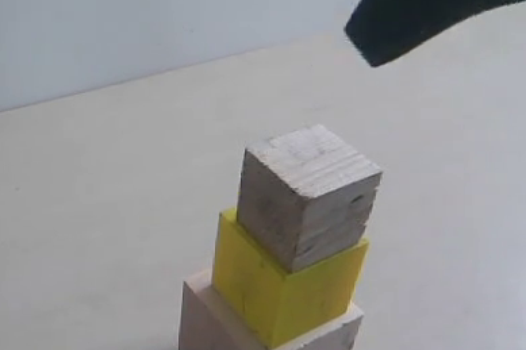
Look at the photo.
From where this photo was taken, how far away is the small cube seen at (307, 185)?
about 31.1 centimeters
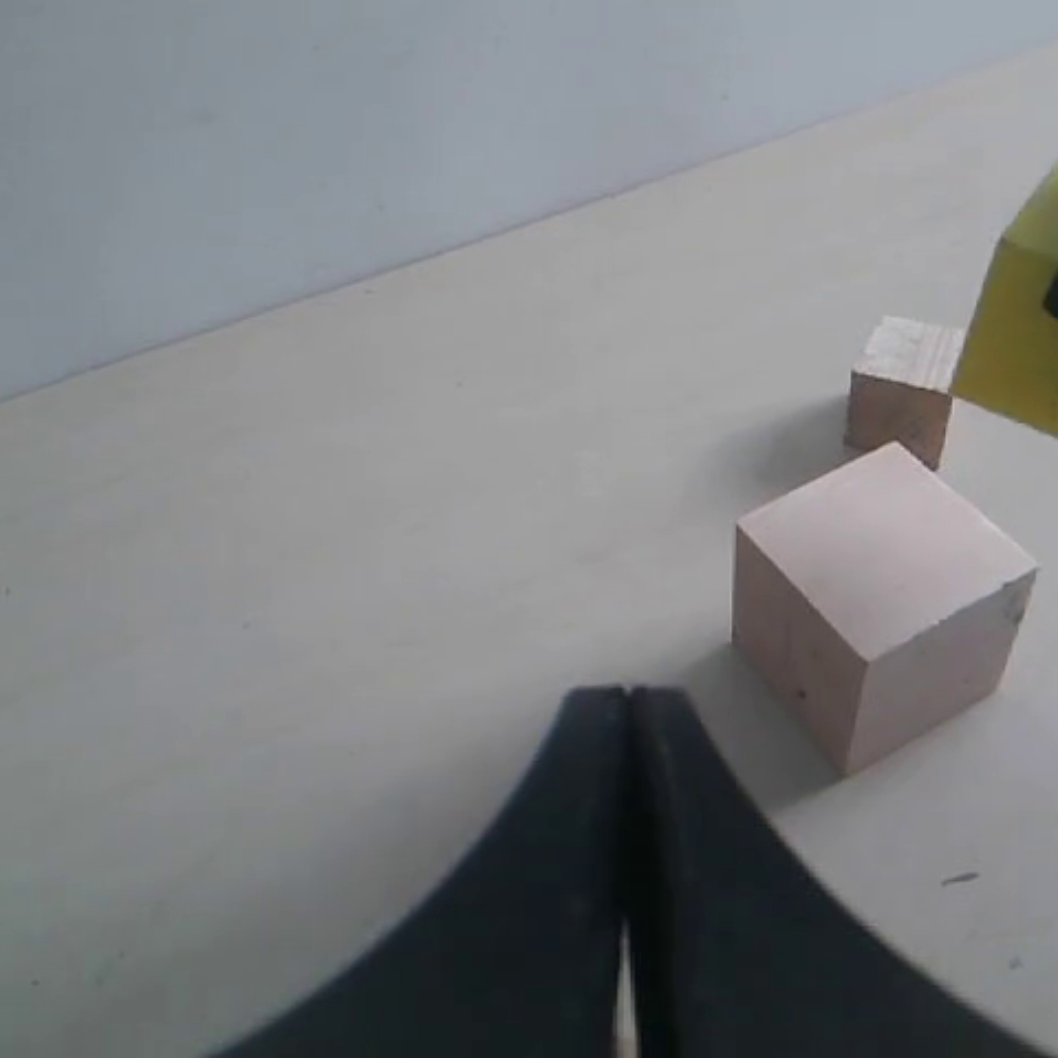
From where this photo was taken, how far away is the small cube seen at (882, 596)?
about 38.7 centimeters
